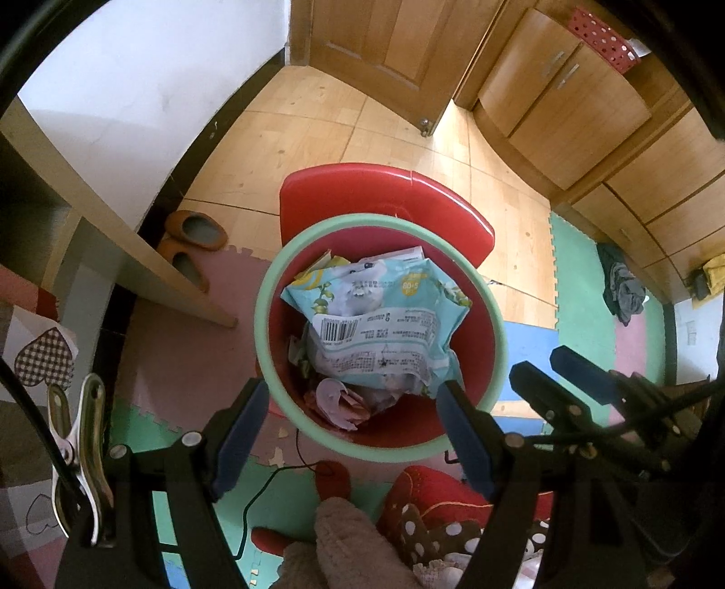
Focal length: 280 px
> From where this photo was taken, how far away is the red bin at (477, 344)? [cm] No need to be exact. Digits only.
29
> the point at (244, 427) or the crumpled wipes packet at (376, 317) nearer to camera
point at (244, 427)
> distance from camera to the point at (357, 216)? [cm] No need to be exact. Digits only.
28
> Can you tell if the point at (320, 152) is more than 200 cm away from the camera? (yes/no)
no
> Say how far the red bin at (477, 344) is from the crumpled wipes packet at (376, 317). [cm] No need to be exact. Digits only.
12
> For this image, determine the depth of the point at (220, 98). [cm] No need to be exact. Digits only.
72
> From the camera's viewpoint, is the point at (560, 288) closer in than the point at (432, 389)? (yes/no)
no
